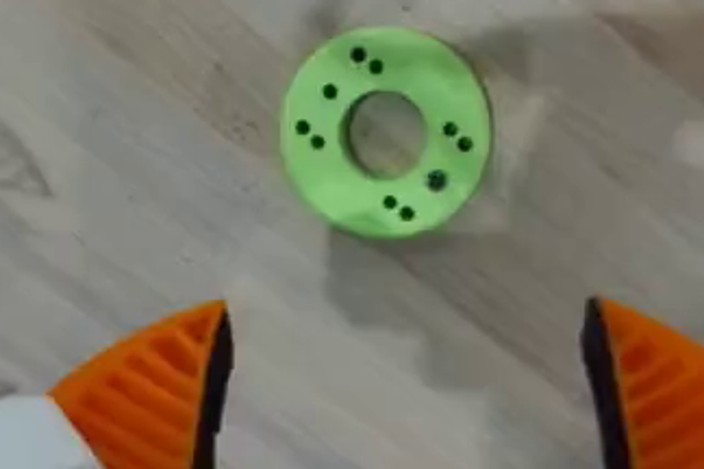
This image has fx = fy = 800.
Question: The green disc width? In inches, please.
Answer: 3 inches

